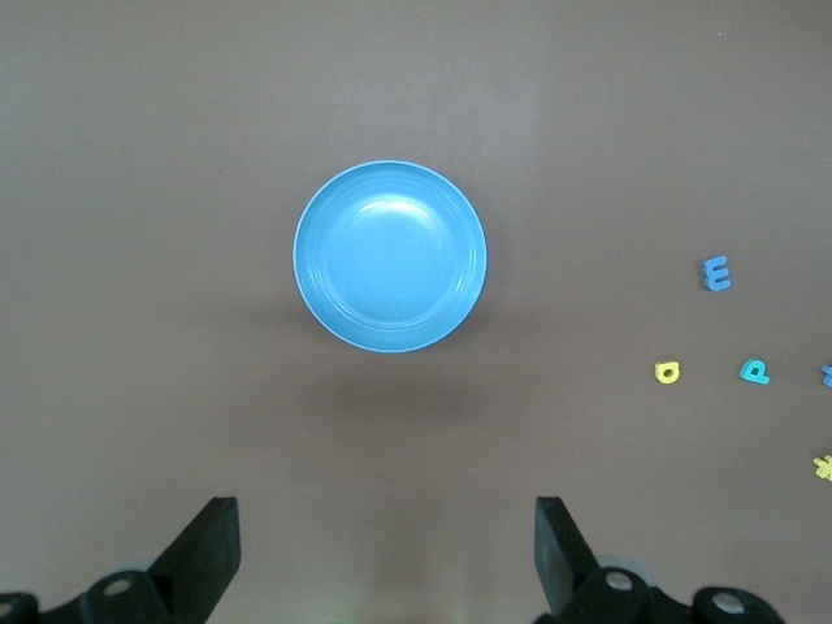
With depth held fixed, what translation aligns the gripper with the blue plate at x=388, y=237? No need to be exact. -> left by 1 inch, then up by 4 inches
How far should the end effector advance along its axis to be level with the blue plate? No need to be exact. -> 15 inches
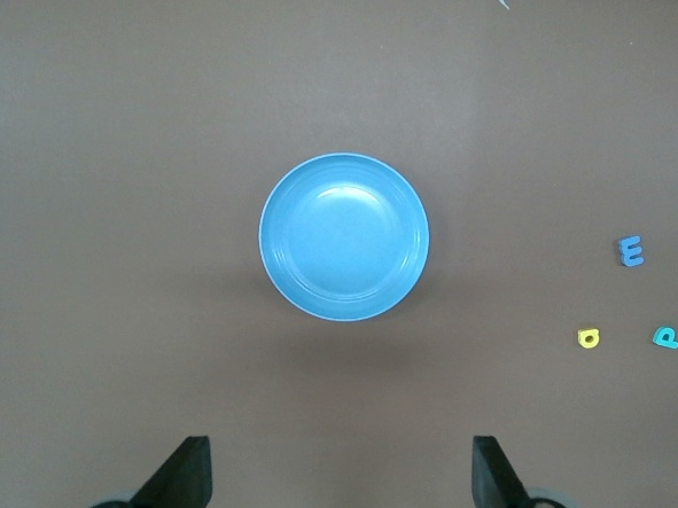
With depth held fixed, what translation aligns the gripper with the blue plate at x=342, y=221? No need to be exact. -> left by 1 inch, then up by 4 inches
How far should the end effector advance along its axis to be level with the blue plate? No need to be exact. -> 15 inches
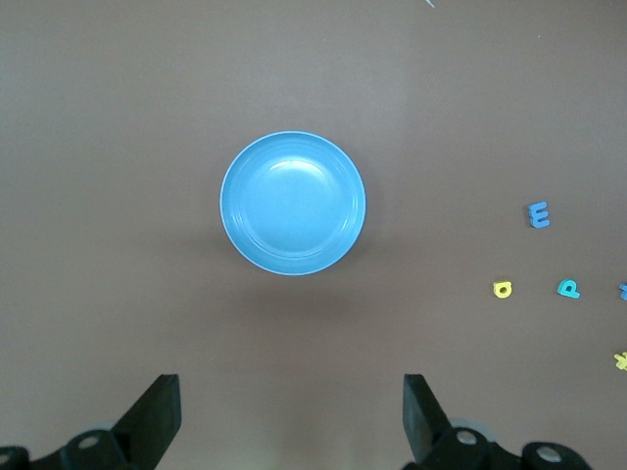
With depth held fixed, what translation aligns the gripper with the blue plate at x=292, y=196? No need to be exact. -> left by 1 inch, then up by 4 inches
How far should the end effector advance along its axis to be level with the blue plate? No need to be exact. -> 15 inches
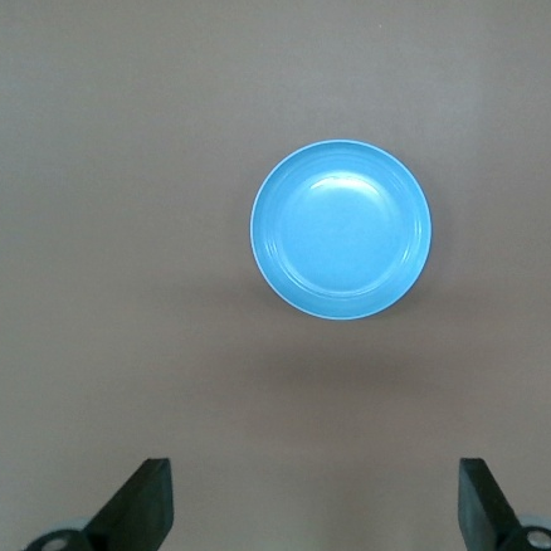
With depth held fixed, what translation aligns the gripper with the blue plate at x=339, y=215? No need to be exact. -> right by 0 inches, then up by 4 inches
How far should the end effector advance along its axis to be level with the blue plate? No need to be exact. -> 15 inches
